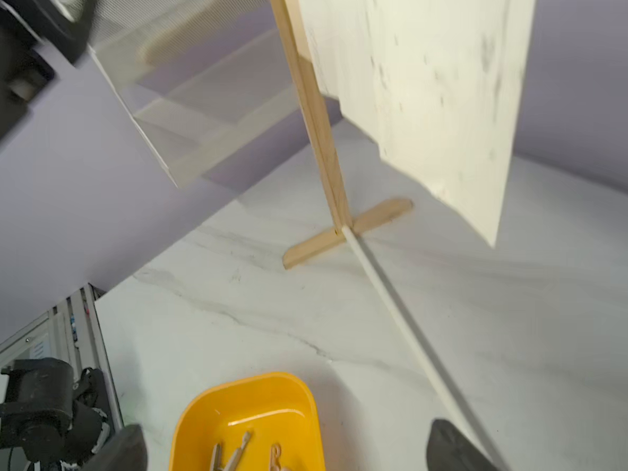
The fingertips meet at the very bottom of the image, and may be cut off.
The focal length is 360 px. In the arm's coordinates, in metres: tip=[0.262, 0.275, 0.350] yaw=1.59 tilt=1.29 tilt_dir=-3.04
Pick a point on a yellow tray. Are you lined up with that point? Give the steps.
Yellow tray: pixel (268, 405)
Spot straight below the gripper: below the picture
Gap right in the picture ~ -0.114 m
Gap up in the picture ~ 0.151 m
Picture right, in the arm's axes = (cos(yaw), sin(yaw)) = (cos(1.59), sin(1.59)) = (-0.019, 1.000)
Picture up, in the arm's axes = (-sin(yaw), cos(yaw)) = (-1.000, -0.019)
Move = gap right * picture right + gap up * picture up = -0.114 * (-0.019, 1.000) + 0.151 * (-1.000, -0.019) = (-0.149, -0.117) m
Target = tip + move = (0.262, 0.275) + (-0.149, -0.117) = (0.113, 0.158) m
Length of the move = sqrt((-0.149)**2 + (-0.117)**2) = 0.189 m
Lined up (within 0.02 m)? 0.189 >= 0.02, so no
